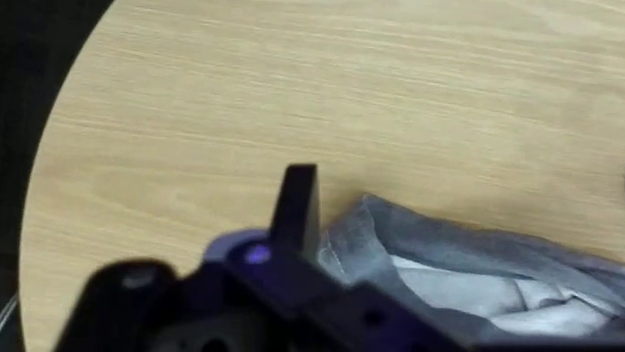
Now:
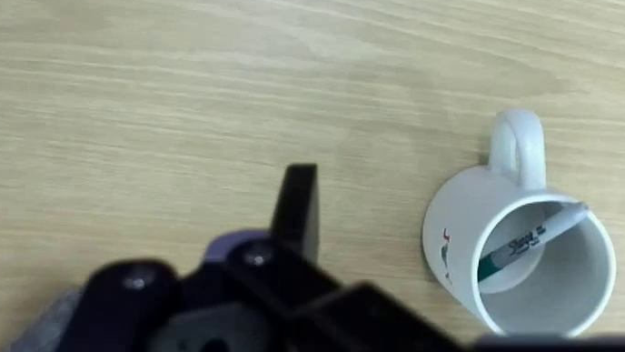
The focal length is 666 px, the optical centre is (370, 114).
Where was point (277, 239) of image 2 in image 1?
on the gripper
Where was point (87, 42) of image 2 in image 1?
[383, 16]
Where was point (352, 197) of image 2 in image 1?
[573, 143]
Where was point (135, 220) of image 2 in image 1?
[410, 149]
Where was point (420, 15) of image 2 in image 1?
out of view
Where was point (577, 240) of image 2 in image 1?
out of view
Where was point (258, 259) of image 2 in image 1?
on the gripper
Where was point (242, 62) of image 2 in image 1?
[495, 34]
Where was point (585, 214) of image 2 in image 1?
out of view
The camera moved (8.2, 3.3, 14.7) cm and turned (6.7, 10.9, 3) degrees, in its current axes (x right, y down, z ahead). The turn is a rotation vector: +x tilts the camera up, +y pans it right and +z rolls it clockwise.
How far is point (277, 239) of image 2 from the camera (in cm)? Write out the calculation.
Match in image 1: it moves with the camera, so can't triangulate
Depth by eye ~ 12.0 cm
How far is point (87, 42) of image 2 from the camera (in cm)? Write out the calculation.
Match in image 1: (383, 16)
Lens distortion: small
With the camera's turn undone = (383, 16) rotated by (-6.7, -10.9, -3) degrees = (252, 97)
Parallax in x = 252 - 87 = 165 px
Pixels from centre = 252 - 370 = -118 px
Depth = (focal length * move right - pixels from centre * move ahead) / parallax = (666 * 8.2 - (-118) * 14.7) / 165 = (5461.2 - (-1734.6)) / 165 = 7195.8 / 165 = 43.6 cm
